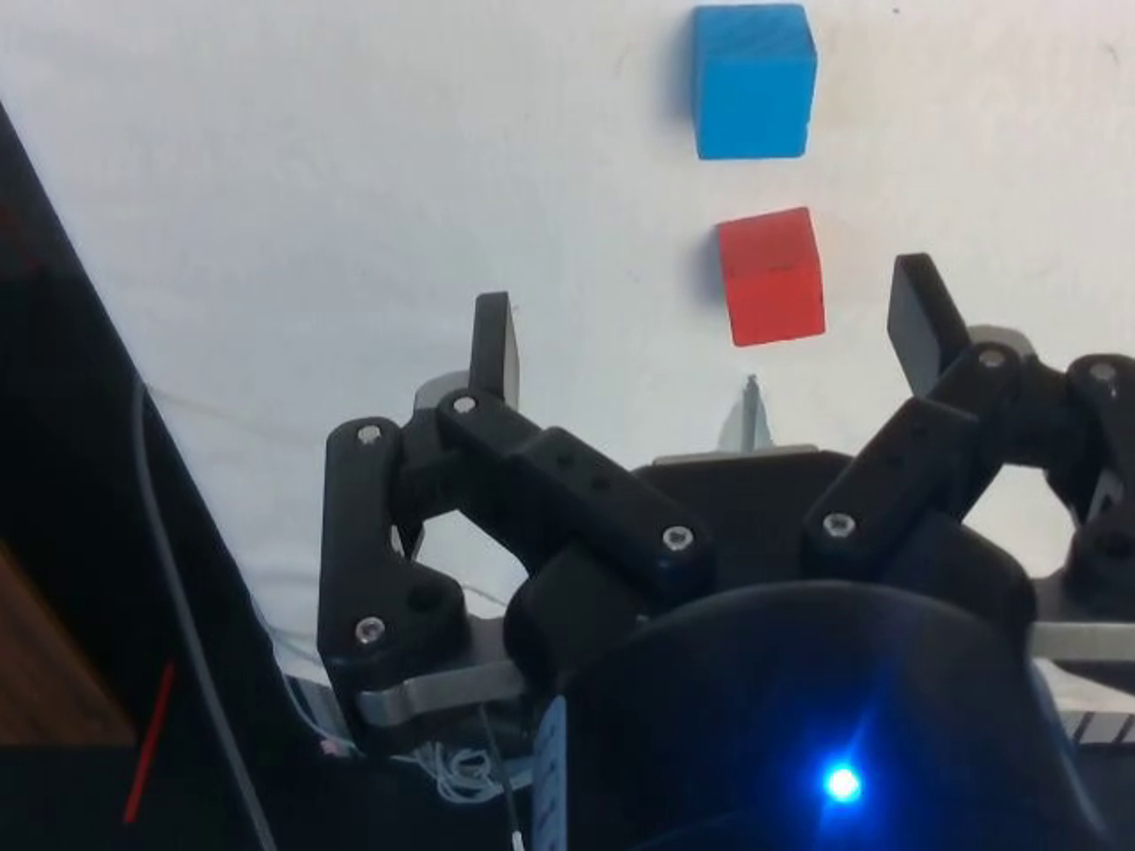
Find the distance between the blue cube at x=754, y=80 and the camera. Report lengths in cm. approx. 46.9 cm
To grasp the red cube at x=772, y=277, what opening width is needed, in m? approx. 0.047 m
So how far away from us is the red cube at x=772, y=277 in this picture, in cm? approx. 54.8 cm
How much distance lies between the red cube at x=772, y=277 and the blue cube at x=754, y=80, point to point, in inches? approx. 4.3 in
